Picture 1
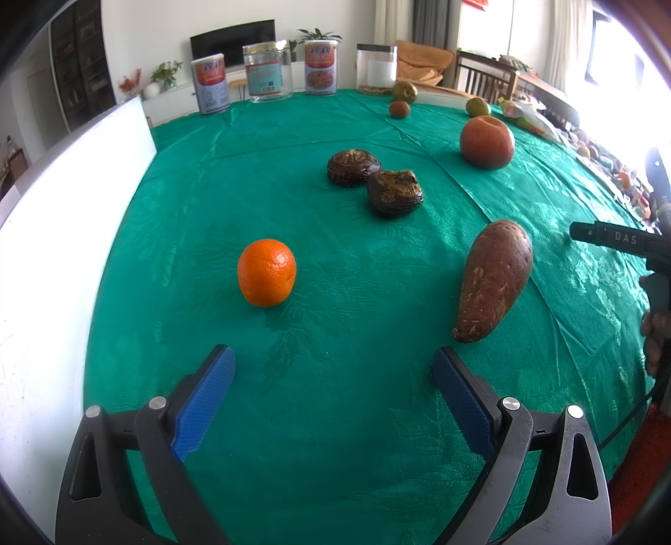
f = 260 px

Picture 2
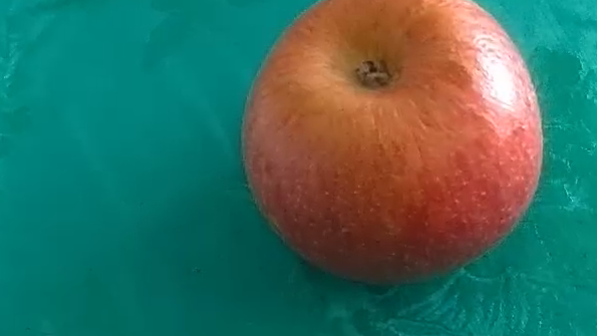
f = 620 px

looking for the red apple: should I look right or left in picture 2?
right

